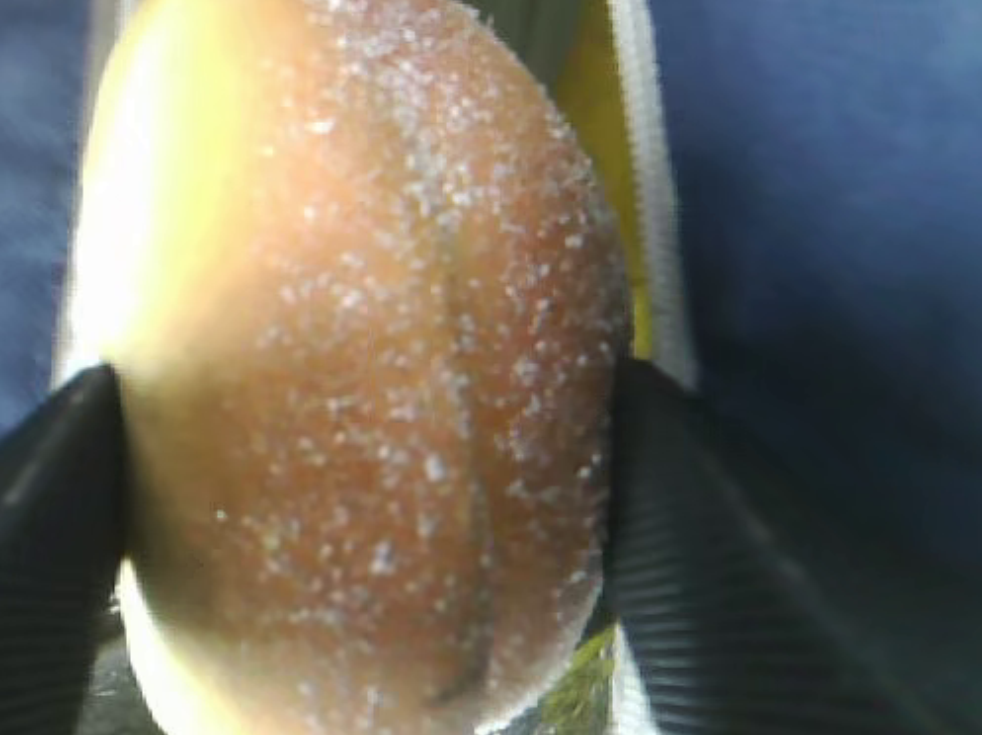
Operator question: how far should I jog the arm left/right and up/down to center on the bread at [350, 326], in inches? Answer: Adjust 0.1 inches left and 1.0 inches up.
Tell me how far into the scene the bread at [350, 326] sits, measured from the camera. (Unit: inches) Answer: Depth: 3.8 inches.
